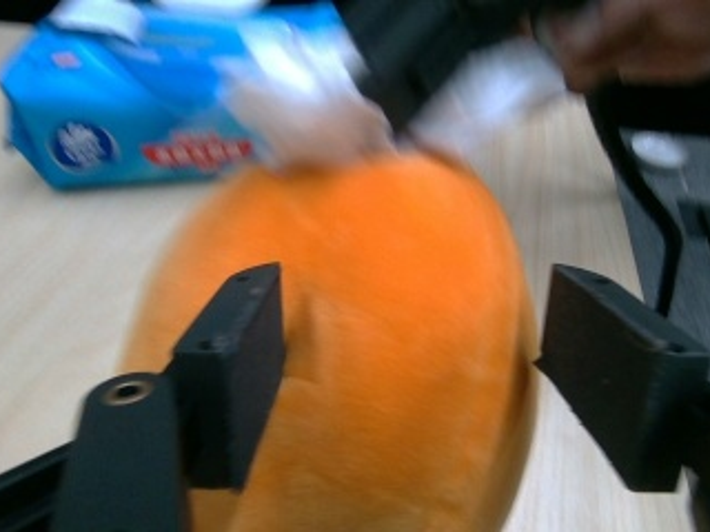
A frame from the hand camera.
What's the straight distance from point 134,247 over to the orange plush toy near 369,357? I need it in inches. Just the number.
8.0
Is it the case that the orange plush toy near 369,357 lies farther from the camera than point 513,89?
No.
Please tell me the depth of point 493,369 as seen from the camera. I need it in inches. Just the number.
4.1
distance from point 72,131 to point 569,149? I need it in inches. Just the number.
12.1
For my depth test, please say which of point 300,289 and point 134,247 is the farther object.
point 134,247
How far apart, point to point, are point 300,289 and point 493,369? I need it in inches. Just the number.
1.8
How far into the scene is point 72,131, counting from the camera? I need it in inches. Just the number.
10.5
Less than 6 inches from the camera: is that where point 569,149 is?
No.
